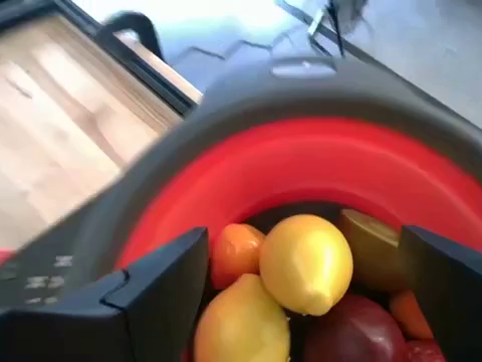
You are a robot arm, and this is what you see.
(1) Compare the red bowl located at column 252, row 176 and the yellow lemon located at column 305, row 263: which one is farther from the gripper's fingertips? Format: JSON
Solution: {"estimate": "red bowl"}
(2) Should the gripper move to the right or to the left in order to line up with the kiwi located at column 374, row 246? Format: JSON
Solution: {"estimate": "right"}
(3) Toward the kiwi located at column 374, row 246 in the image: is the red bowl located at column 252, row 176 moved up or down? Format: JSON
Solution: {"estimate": "down"}
